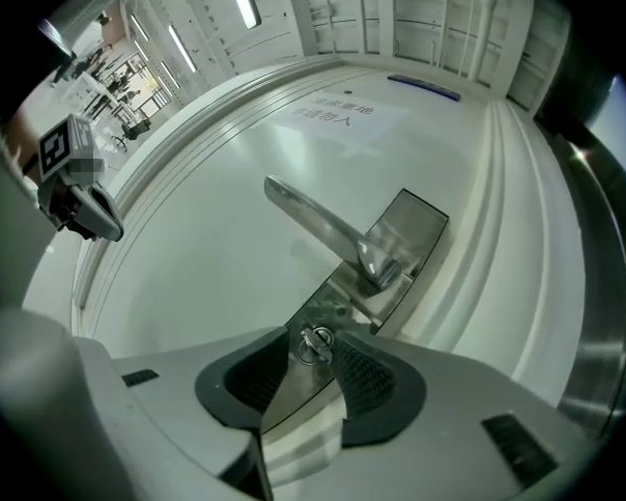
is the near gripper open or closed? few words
Partly open
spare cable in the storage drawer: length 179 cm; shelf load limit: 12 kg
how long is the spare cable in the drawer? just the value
179 cm
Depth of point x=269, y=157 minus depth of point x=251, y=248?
My estimate is 7.1cm.
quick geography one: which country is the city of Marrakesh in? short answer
Morocco
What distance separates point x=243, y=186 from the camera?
Maybe 24.6cm.
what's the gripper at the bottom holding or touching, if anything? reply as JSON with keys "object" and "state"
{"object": "small metal turn piece on the lock", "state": "between the fingertips, contact not clear"}
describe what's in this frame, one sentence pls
A wrist-view fisheye shot of a gripper in front of a white door with a metal lever handle and lock plate, with a second gripper at the left and a bright indoor space behind it.
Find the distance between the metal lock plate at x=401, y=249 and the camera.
Roughly 15.1cm from the viewpoint.
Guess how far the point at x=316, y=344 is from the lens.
Estimated at 13.0cm.
